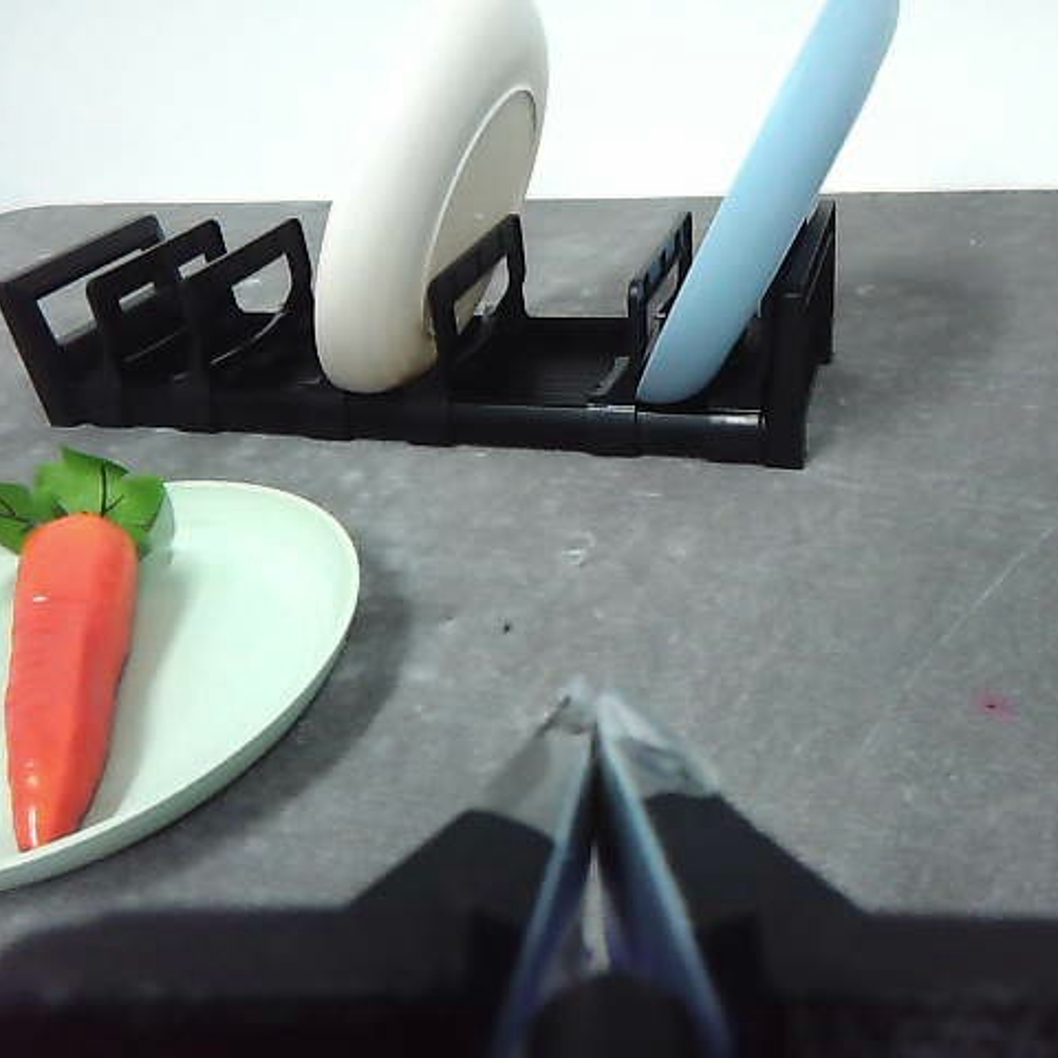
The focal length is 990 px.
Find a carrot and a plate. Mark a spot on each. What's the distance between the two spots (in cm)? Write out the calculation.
Carrot: at (78, 527), depth ≈ 35.5 cm
Plate: at (763, 210), depth ≈ 34.8 cm
Gap in the image plane ≈ 26.7 cm
Depth gap = 35.5 − 34.8 = 0.7 cm
Distance = √(gap in the image plane² + depth gap²) = √(26.7² + 0.7²) = 26.7 cm
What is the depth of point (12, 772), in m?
0.283
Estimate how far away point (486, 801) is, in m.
0.098
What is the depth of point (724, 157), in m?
0.744
